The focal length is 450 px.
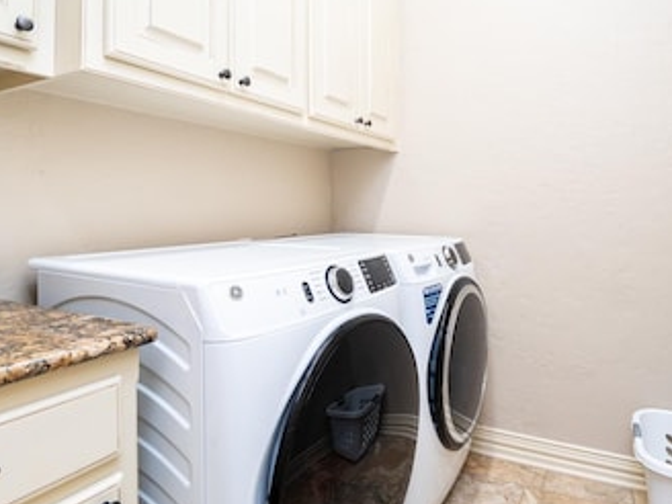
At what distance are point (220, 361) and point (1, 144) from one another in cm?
85

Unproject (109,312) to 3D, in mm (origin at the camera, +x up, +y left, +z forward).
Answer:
(-112, 453, 1049)

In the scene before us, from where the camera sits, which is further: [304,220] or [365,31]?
[304,220]

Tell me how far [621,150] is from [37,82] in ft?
5.98

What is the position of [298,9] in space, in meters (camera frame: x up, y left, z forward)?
(0.82, 0.11, 1.43)

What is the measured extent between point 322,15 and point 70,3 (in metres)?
0.83

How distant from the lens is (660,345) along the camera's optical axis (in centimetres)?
156

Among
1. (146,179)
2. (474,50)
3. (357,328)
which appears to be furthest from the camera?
(474,50)

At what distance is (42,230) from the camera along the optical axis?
131cm

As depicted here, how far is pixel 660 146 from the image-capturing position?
1458 mm

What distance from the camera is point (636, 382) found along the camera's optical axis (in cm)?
162

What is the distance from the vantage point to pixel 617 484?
1.69 metres

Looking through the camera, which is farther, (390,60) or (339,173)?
(339,173)

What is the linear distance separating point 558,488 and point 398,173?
56.9 inches

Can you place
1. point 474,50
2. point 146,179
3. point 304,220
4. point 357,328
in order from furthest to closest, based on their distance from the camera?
point 304,220 → point 474,50 → point 146,179 → point 357,328

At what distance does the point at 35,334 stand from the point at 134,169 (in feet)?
2.46

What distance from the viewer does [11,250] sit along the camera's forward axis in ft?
4.13

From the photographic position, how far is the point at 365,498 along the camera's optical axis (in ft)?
3.60

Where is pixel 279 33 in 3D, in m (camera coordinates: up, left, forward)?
(0.70, 0.16, 1.37)

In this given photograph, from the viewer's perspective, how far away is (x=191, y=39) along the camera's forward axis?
1.13m

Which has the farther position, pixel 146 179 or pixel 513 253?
pixel 513 253

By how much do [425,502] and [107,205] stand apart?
1.33m

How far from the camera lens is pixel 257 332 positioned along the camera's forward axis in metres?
0.86
